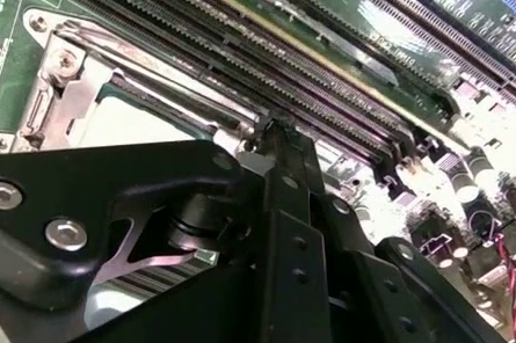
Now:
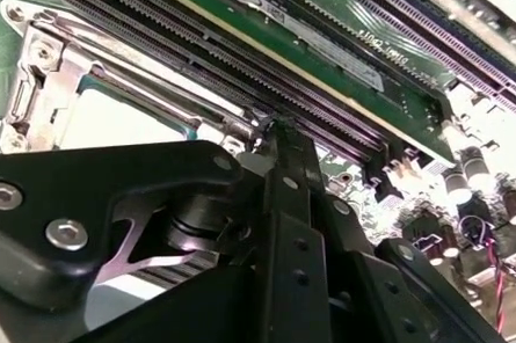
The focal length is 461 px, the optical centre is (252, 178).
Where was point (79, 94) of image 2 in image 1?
[98, 103]
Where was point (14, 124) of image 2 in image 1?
[28, 137]
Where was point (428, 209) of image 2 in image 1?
[435, 211]
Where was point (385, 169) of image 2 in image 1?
[397, 168]
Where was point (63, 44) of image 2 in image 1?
[85, 53]
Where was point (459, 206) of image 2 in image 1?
[466, 205]
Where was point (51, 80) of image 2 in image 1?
[70, 90]
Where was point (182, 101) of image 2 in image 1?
[199, 108]
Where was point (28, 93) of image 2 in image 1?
[45, 104]
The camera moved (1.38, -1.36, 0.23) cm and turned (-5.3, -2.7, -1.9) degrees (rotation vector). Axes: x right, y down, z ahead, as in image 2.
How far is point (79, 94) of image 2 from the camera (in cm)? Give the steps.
Match in image 1: (98, 103)
Lens distortion: small
Corrected for the turn = (98, 103) rotated by (5.3, 2.7, 1.9) degrees = (122, 55)
Disparity in x = 122 - 79 = 43 px
Pixels from centre = 122 - 252 = -130 px
Depth = (focal length · move right - pixels from centre · move ahead) / disparity = (461 · 1.38 - (-130) · 0.23) / 43 = (636.18 - (-29.9)) / 43 = 666.08 / 43 = 15.5 cm
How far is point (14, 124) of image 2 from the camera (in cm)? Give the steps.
Match in image 1: (28, 137)
Lens distortion: small
Corrected for the turn = (28, 137) rotated by (5.3, 2.7, 1.9) degrees = (54, 88)
Disparity in x = 54 - 14 = 40 px
Pixels from centre = 54 - 252 = -198 px
Depth = (focal length · move right - pixels from centre · move ahead) / disparity = (461 · 1.38 - (-198) · 0.23) / 40 = (636.18 - (-45.54)) / 40 = 681.72 / 40 = 17.0 cm
